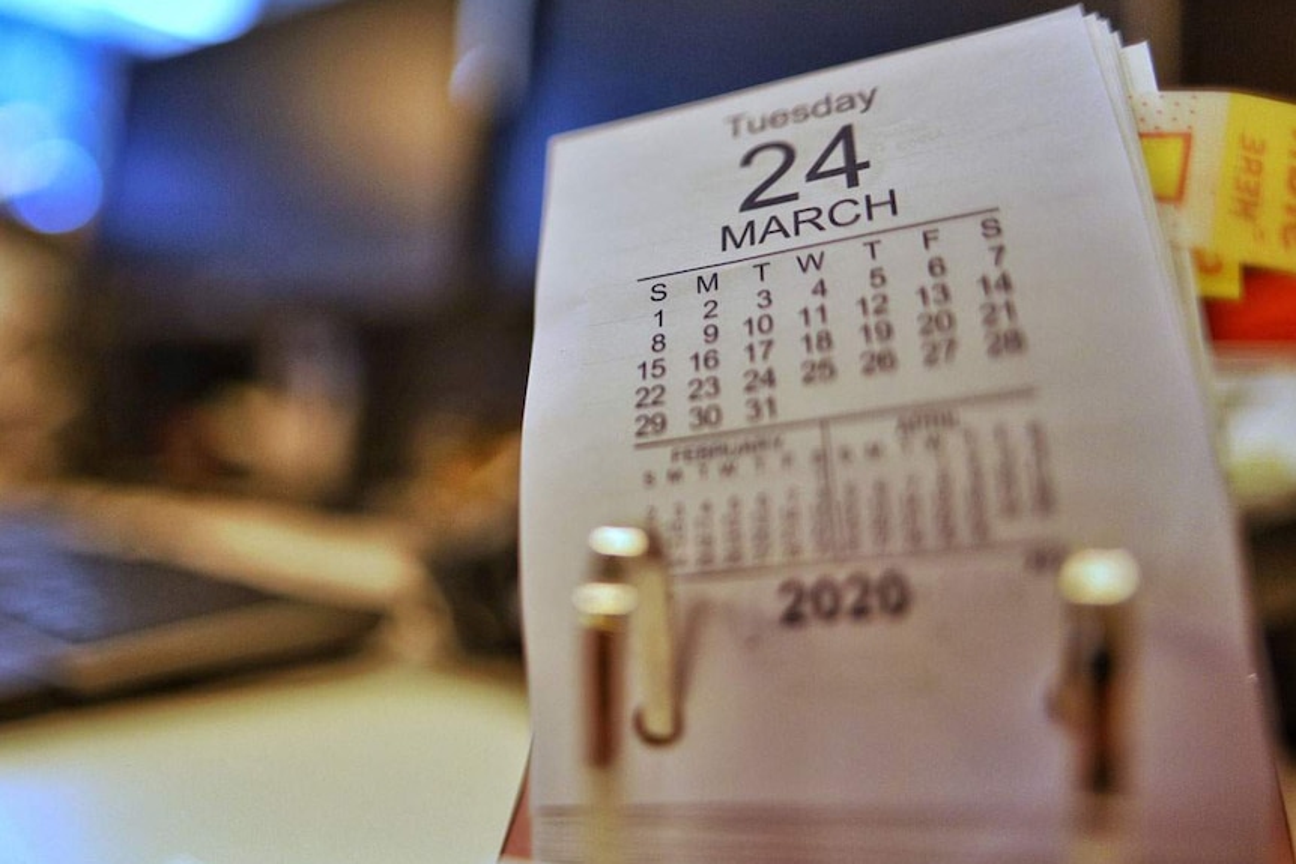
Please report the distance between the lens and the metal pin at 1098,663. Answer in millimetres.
122 millimetres.
